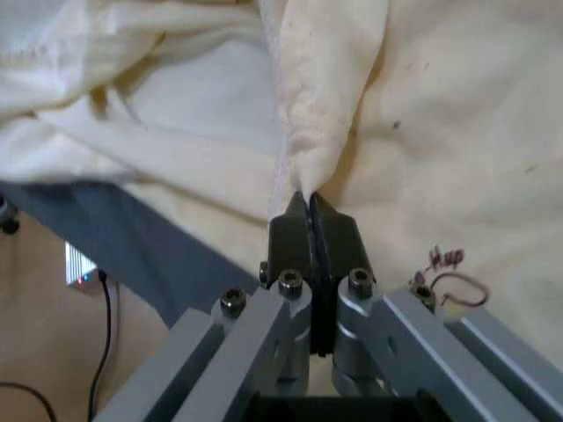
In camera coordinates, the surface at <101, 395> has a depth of 73.3cm.
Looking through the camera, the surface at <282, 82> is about 14.1cm away.
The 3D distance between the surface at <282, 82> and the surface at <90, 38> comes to 16.2cm.
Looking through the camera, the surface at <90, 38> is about 20.8cm away.
